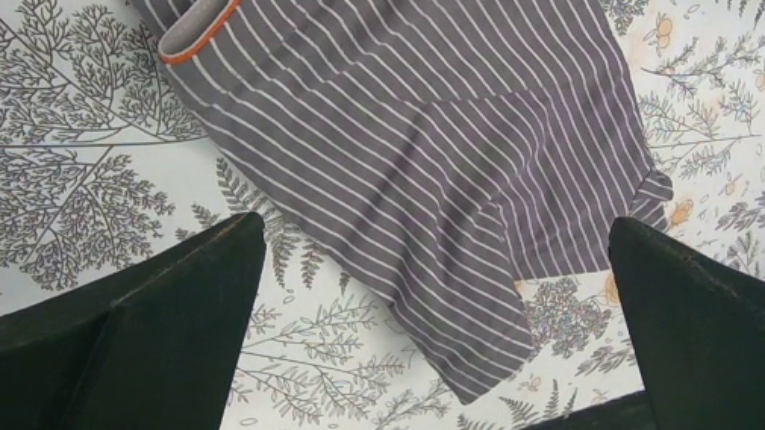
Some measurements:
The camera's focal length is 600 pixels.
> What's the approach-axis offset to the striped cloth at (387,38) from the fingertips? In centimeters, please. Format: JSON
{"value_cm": 10.2}
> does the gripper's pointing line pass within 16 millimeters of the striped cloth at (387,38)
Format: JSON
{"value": false}
